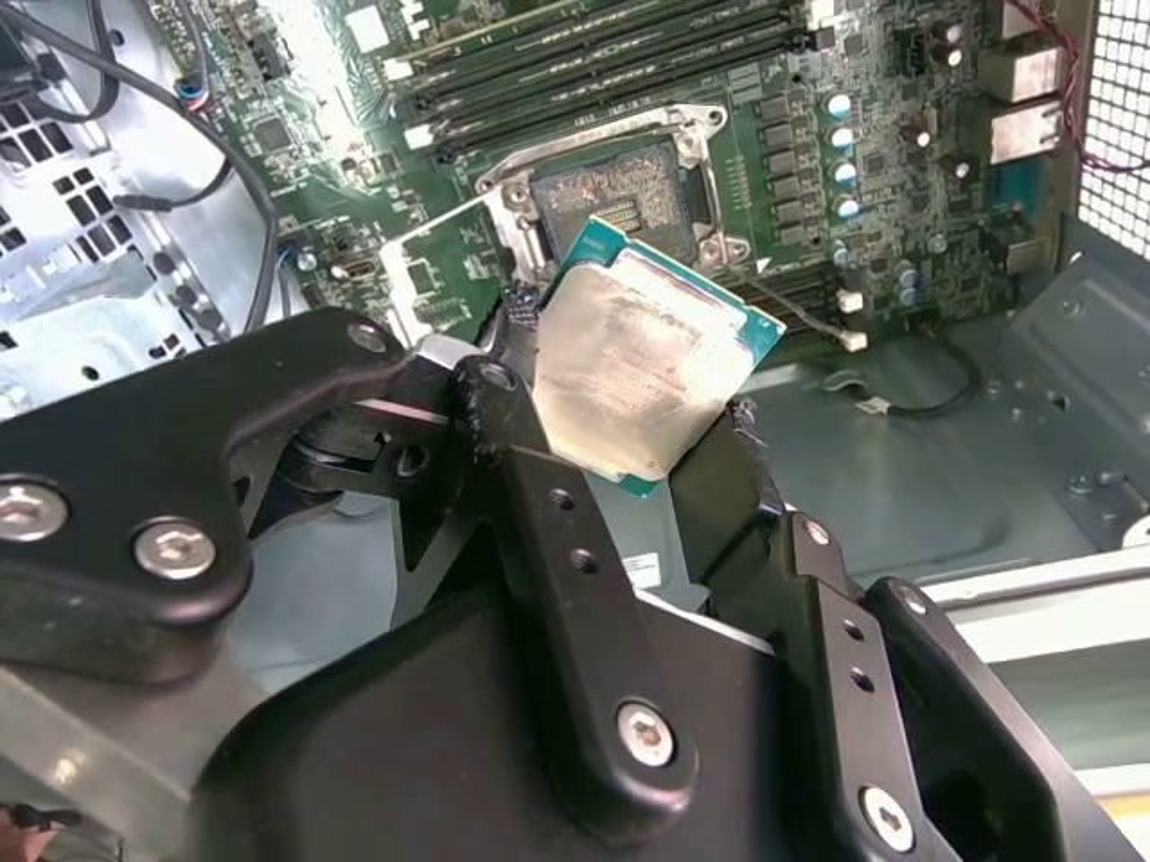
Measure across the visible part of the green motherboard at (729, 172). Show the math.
True span ≈ 29.6 cm
Edge pixels: (263, 172), (994, 172)
Span in the image = 994 - 263 = 731 px
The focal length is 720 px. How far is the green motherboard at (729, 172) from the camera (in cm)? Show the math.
Distance from the camera = focal length × true span / span in the image = 720 × 29.6 / 731 = 29.2 cm
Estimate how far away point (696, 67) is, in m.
0.263
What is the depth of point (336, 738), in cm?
5.6
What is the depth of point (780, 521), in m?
0.120
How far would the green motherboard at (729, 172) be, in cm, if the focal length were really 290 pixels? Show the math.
Distance from the camera = focal length × true span / span in the image = 290 × 29.6 / 731 = 11.7 cm
